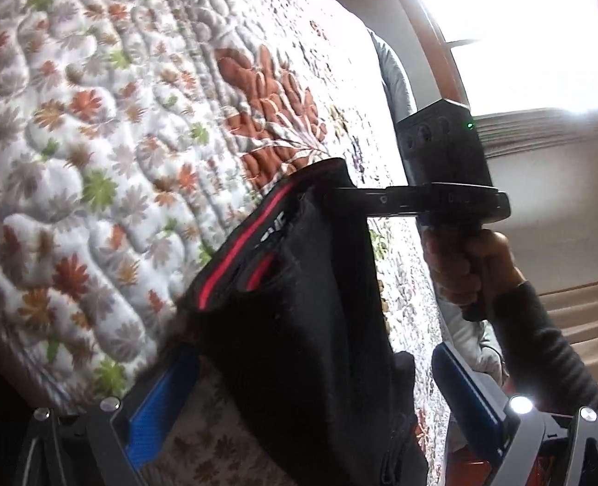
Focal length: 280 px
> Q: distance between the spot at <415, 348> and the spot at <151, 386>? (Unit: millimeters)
It's about 531mm.
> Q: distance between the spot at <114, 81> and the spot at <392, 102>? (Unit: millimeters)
It's about 1325mm.
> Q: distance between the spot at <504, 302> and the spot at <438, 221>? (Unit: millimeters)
It's about 120mm.
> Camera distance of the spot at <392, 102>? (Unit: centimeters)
The spot at <392, 102> sits about 116.3cm away.
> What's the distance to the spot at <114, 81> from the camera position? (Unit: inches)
Roughly 3.5in.
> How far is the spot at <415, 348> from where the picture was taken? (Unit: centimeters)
Somewhere near 49.9cm.
